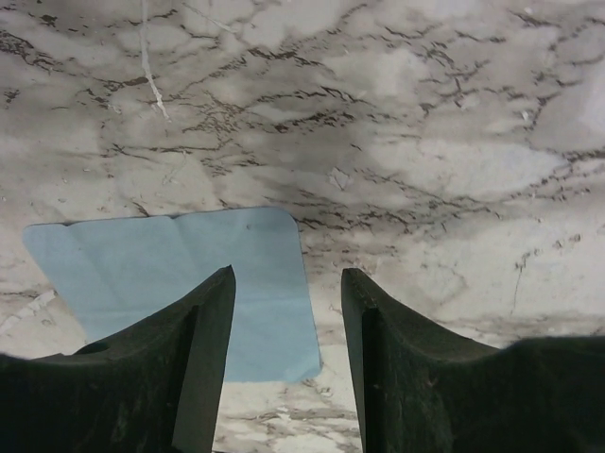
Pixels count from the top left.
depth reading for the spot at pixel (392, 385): 7.1 cm
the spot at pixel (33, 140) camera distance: 15.1 cm
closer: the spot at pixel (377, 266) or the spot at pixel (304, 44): the spot at pixel (304, 44)
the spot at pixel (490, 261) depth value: 17.8 cm
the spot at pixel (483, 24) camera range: 12.0 cm
